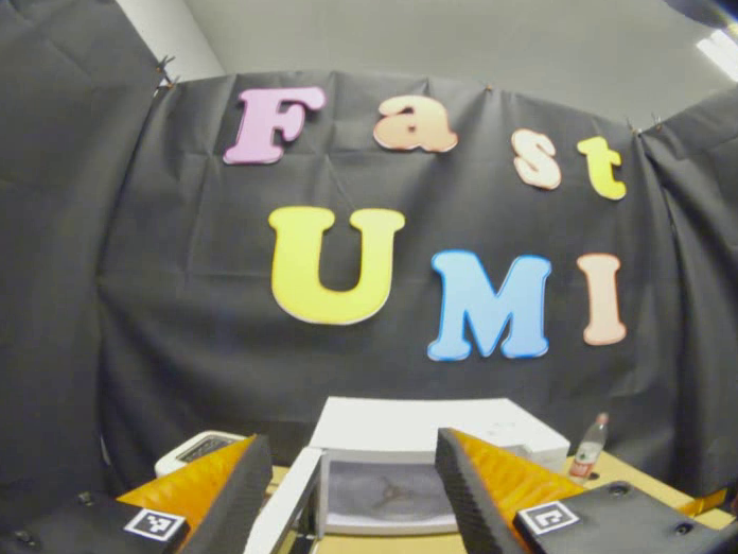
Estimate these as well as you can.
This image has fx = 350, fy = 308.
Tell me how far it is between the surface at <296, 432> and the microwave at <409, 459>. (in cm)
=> 42.8 centimetres
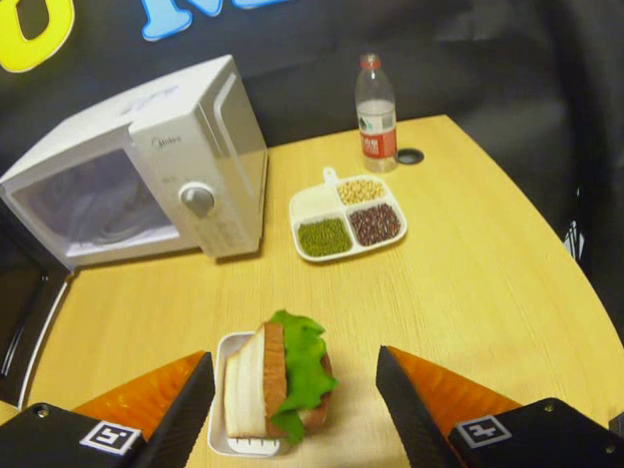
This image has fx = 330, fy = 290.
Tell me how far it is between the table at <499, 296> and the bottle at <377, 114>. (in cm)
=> 32.5 centimetres
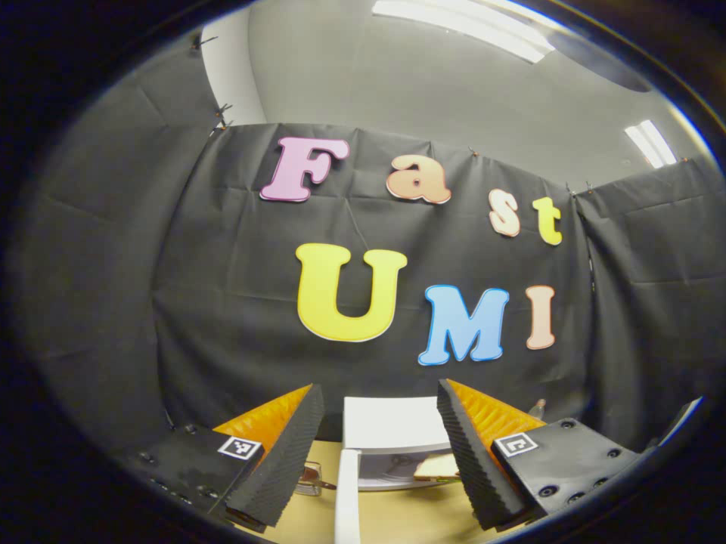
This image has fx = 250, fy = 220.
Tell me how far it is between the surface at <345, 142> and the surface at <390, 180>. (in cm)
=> 27.4 centimetres
